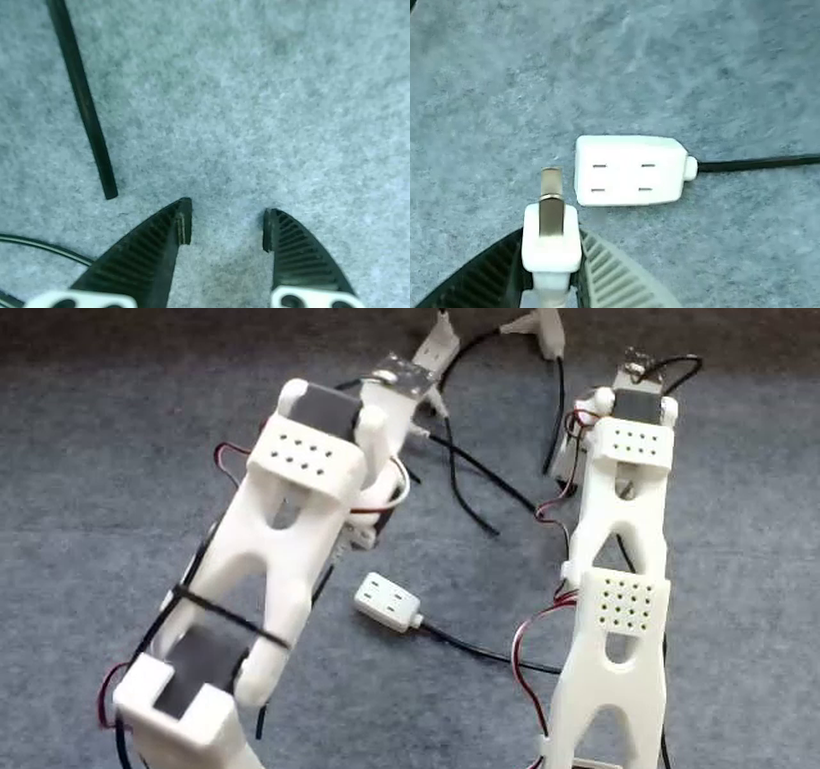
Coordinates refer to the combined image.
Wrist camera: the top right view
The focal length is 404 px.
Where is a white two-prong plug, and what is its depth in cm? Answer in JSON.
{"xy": [552, 243], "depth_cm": 11.7}
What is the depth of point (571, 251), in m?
0.116
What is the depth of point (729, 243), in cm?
21.8
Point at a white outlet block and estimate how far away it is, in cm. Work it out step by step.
Location: (630, 171)
Edge pixels: (575, 171), (696, 171)
Size in the image = 696 − 575 = 121 px
Actual size ≈ 5.8 cm
Depth = focal length × actual size ÷ size in the image = 404 × 5.8 ÷ 121 = 19.4 cm
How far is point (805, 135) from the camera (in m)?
0.193
